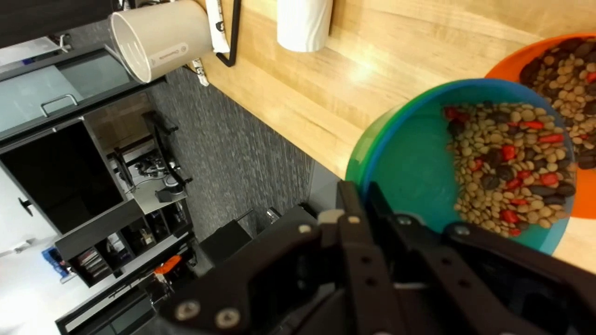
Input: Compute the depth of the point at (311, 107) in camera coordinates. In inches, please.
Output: Approximately 17.3 inches.
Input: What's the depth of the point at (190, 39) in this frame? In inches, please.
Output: Maybe 19.2 inches.
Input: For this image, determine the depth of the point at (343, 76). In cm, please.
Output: Roughly 37.5 centimetres from the viewpoint.
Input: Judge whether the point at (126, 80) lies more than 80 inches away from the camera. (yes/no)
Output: yes
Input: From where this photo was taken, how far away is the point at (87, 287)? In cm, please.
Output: The point at (87, 287) sits about 424.3 centimetres away.
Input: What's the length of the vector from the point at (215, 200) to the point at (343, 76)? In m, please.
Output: approx 3.552 metres
